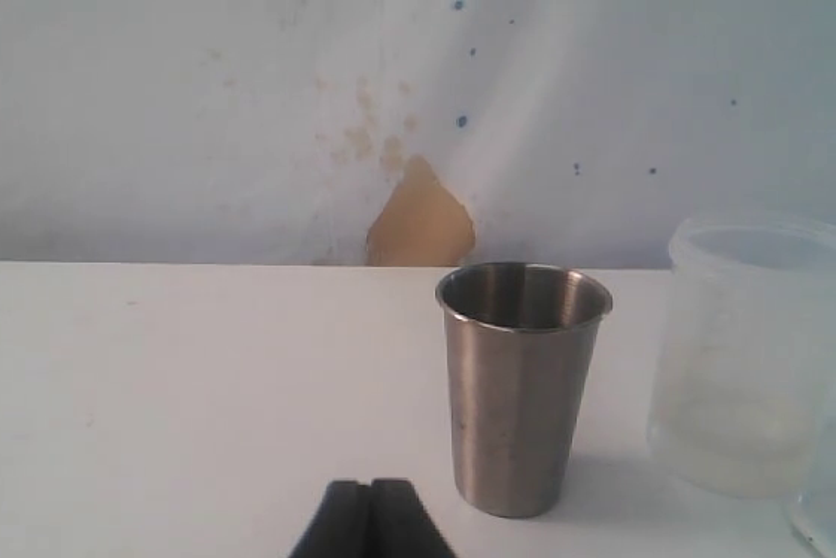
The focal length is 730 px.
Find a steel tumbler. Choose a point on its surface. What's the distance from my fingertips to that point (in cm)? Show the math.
Where the fingertips would meet: at (366, 521), depth ≈ 12.0 cm
Steel tumbler: at (522, 388), depth ≈ 35.0 cm
Ahead = object depth − fingertip depth = 35.0 − 12.0 = 23.0 cm
Right of the fingertips ≈ 7.7 cm
Down from the fingertips ≈ -0.2 cm
Distance = √(ahead² + right² + down²) = √(23.0² + 7.7² + (-0.2)²) = 24.3 cm
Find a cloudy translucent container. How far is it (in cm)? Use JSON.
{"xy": [754, 360], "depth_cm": 37.3}
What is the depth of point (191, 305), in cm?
65.0
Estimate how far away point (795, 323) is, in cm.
35.5
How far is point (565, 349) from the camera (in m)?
0.339
